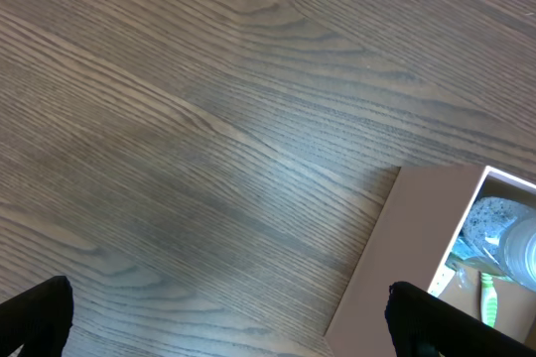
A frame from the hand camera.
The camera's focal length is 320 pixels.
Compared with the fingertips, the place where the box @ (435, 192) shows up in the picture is higher.
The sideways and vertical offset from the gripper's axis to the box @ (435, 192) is 15.5 cm to the right and 4.4 cm down.
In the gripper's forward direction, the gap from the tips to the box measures 14.5 cm.
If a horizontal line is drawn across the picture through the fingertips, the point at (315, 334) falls below it.
